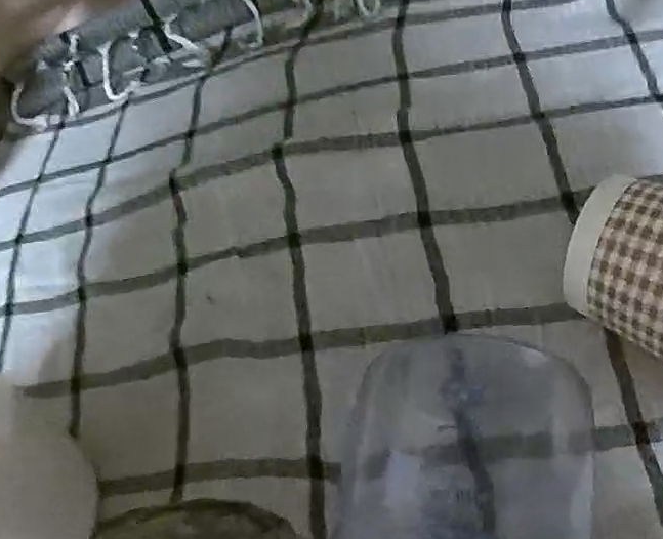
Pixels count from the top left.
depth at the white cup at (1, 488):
0.184m
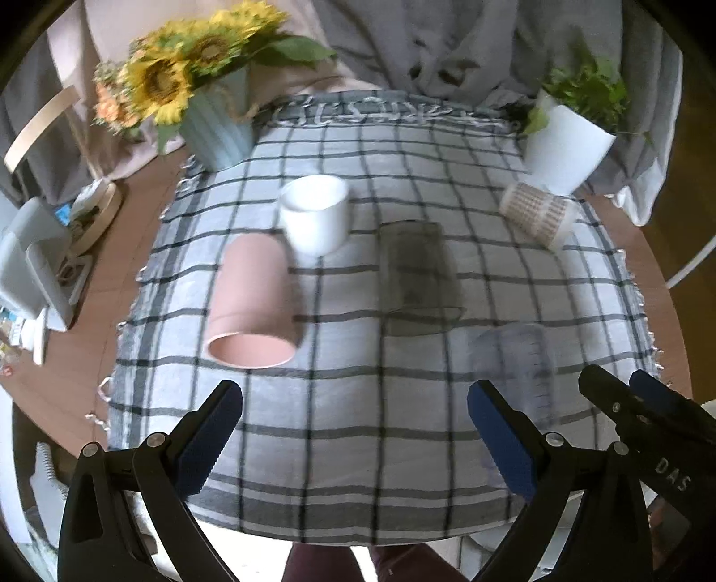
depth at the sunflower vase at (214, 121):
0.281m
